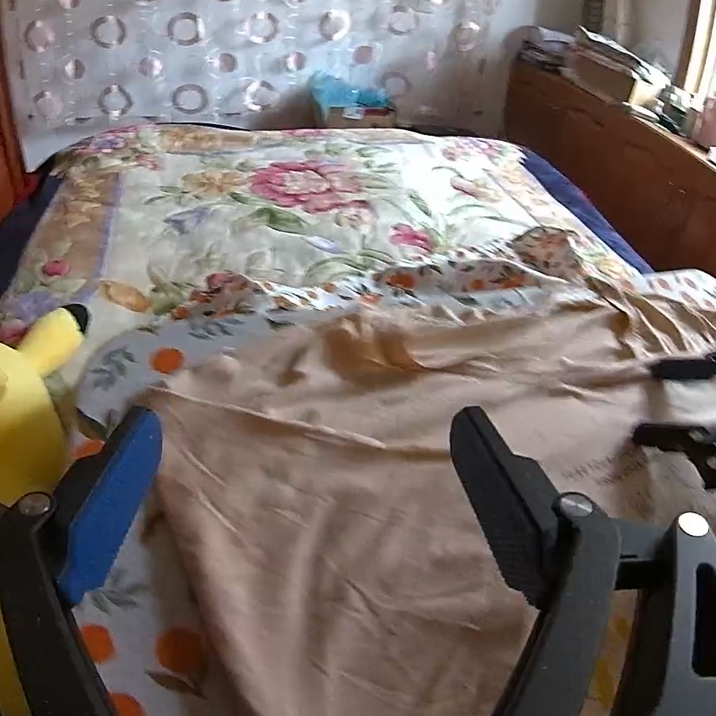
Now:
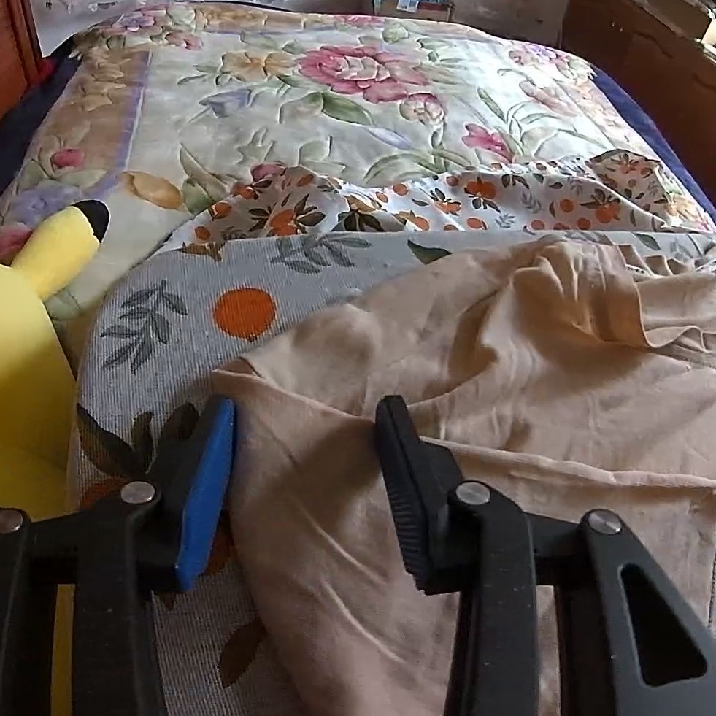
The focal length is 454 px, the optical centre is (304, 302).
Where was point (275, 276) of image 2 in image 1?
[187, 342]
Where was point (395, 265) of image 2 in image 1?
[257, 333]
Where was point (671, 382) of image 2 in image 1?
[454, 390]
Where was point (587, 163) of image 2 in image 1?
[507, 244]
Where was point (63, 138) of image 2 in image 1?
[50, 251]
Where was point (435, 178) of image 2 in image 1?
[361, 275]
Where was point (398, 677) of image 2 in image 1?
[232, 540]
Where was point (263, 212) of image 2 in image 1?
[213, 313]
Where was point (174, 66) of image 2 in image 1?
[141, 187]
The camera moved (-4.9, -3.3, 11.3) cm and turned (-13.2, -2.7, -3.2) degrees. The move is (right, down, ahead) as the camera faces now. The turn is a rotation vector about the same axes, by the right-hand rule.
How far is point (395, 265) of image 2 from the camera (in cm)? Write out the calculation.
Same point in image 1: (257, 333)
Lens distortion: small
Corrected for the turn = (257, 333) rotated by (13.2, 2.7, 3.2) degrees = (279, 226)
Shift in x = 279 − 395 = -116 px
Pixels from centre = 279 − 304 = -25 px
Depth = (focal length × move right − pixels from centre × move ahead) ÷ shift = (454 × (-4.9) − (-25) × 11.3) ÷ (-116) = (-2224.6 − (-282.5)) ÷ (-116) = -1942.1 ÷ (-116) = 16.7 cm
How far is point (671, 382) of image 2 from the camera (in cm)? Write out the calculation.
Same point in image 1: (454, 390)
Lens distortion: too large to triangulate
Depth ≈ 13.2 cm
